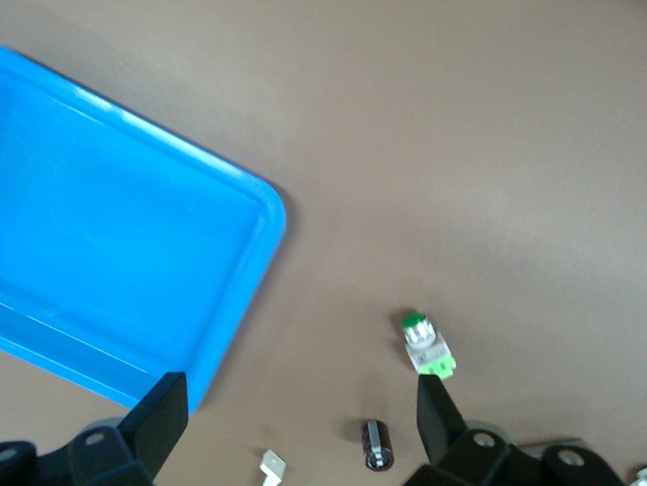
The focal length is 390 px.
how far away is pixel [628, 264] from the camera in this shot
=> Its depth is about 0.376 metres.
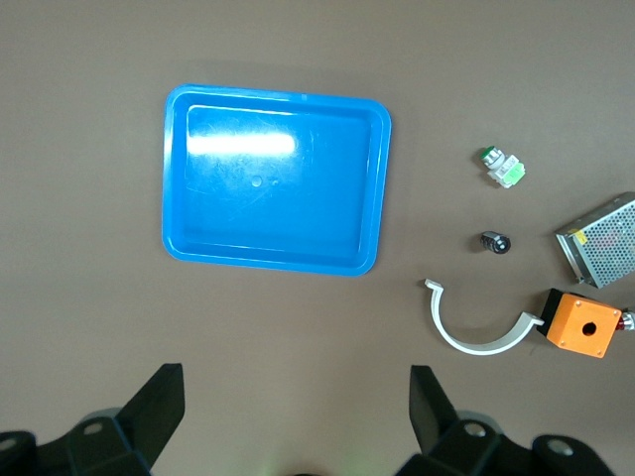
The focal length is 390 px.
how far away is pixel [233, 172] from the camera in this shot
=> Its depth is about 0.600 metres.
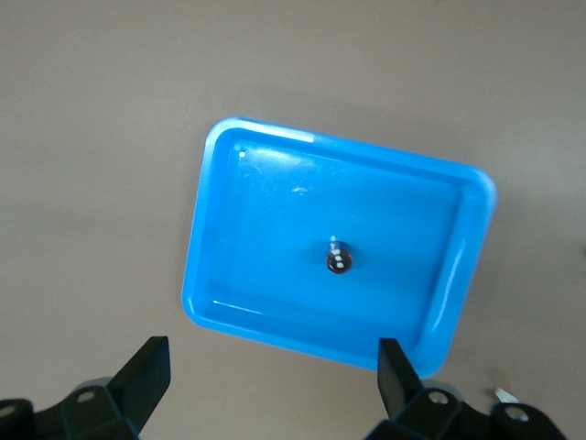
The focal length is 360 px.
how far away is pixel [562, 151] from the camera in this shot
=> Its depth is about 0.402 metres.
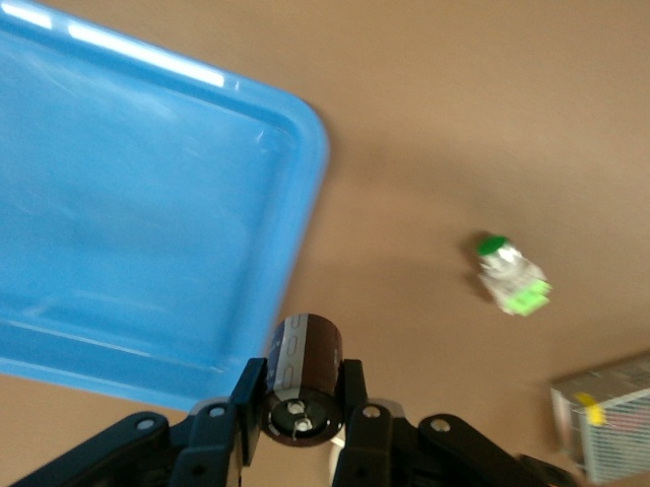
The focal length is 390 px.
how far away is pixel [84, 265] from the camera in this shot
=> Its depth is about 0.305 metres.
